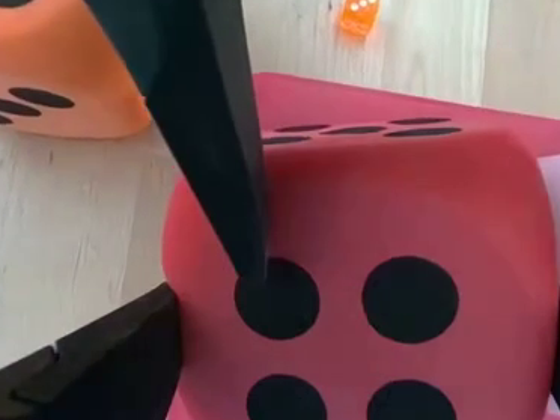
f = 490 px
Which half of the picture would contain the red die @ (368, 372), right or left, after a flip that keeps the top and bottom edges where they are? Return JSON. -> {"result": "left"}
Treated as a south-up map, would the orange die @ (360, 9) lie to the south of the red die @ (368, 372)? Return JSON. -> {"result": "yes"}
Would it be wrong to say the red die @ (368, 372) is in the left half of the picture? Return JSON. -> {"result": "yes"}
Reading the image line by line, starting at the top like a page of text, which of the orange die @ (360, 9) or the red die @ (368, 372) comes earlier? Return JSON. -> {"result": "the orange die"}
